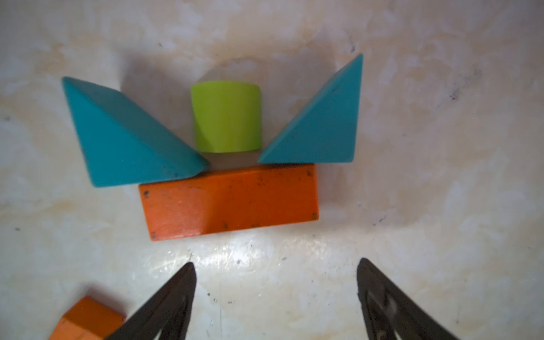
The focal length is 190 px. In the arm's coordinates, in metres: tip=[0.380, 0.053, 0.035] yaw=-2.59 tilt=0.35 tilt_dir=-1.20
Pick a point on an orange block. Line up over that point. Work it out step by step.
Orange block: pixel (229, 202)
Spot straight below the gripper: (270, 250)
Gap right in the picture ≈ -0.022 m
Gap up in the picture ≈ 0.033 m
Picture right, in the arm's axes = (cos(yaw), sin(yaw)) = (cos(-2.59), sin(-2.59)) = (-0.852, -0.524)
Picture up, in the arm's axes = (-sin(yaw), cos(yaw)) = (0.524, -0.852)
Move = gap right × picture right + gap up × picture up = -0.022 × (-0.852, -0.524) + 0.033 × (0.524, -0.852) = (0.036, -0.017) m
New position = tip + move = (0.380, 0.053) + (0.036, -0.017) = (0.416, 0.036) m
Length of the move = √(0.036² + (-0.017)²) = 0.040 m
Lined up before moving (within 0.02 m)? 0.040 ≥ 0.02, so no
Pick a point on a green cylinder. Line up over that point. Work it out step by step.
Green cylinder: pixel (225, 116)
Spot straight below the gripper: (270, 250)
Gap right in the picture ≈ -0.022 m
Gap up in the picture ≈ 0.073 m
Picture right, in the arm's axes = (cos(yaw), sin(yaw)) = (cos(-2.59), sin(-2.59)) = (-0.852, -0.524)
Picture up, in the arm's axes = (-sin(yaw), cos(yaw)) = (0.524, -0.852)
Move = gap right × picture right + gap up × picture up = -0.022 × (-0.852, -0.524) + 0.073 × (0.524, -0.852) = (0.057, -0.051) m
New position = tip + move = (0.380, 0.053) + (0.057, -0.051) = (0.437, 0.002) m
Length of the move = √(0.057² + (-0.051)²) = 0.076 m
Lined up before moving (within 0.02 m)? 0.076 ≥ 0.02, so no
